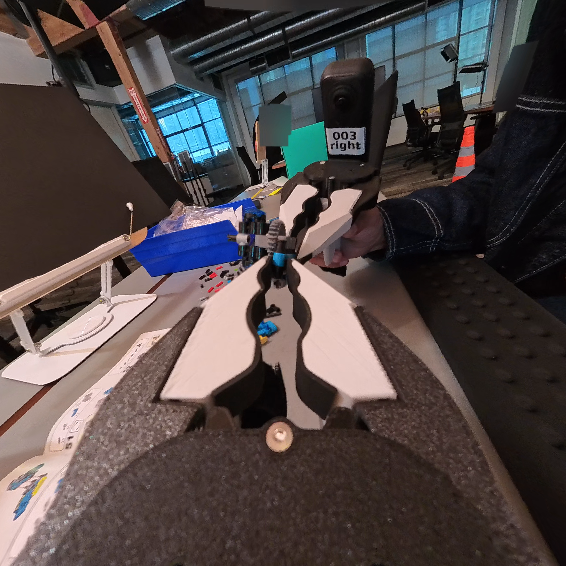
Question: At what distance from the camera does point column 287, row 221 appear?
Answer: 192 millimeters

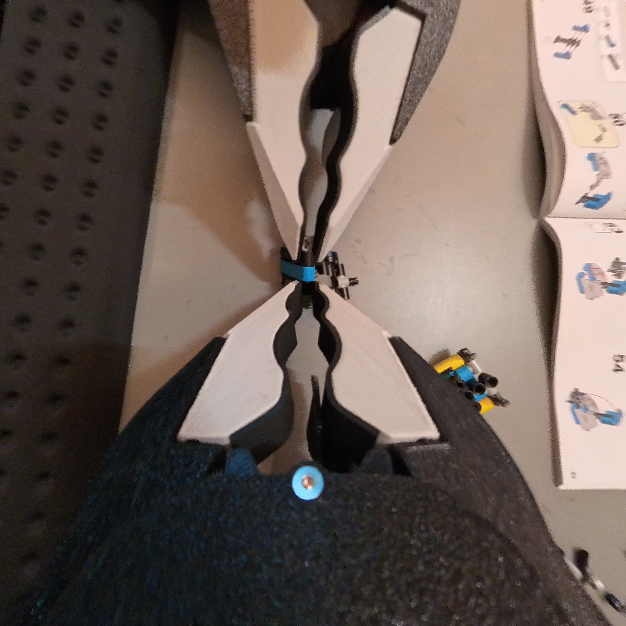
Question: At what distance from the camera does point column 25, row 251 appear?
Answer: 157 millimeters

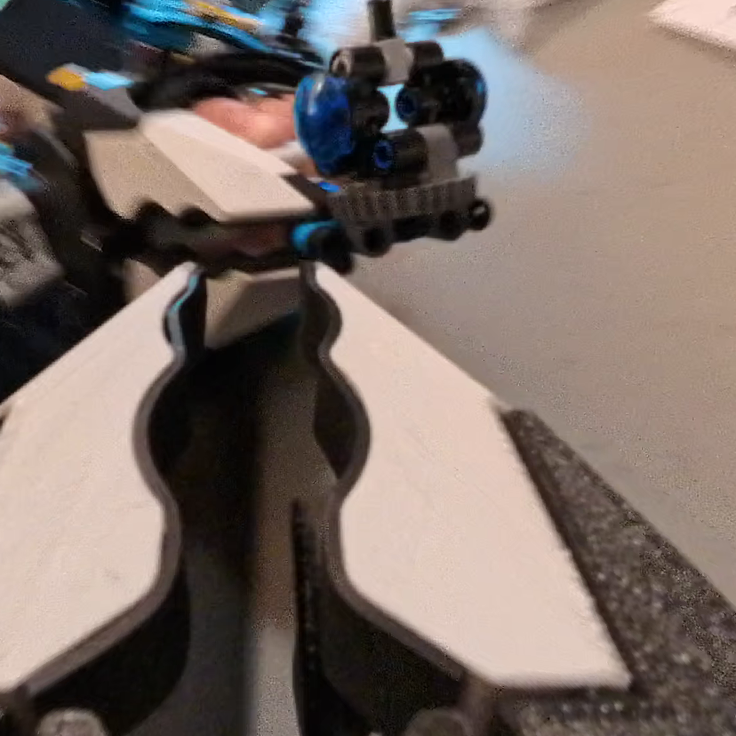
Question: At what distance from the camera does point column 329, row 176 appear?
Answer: 136 millimeters

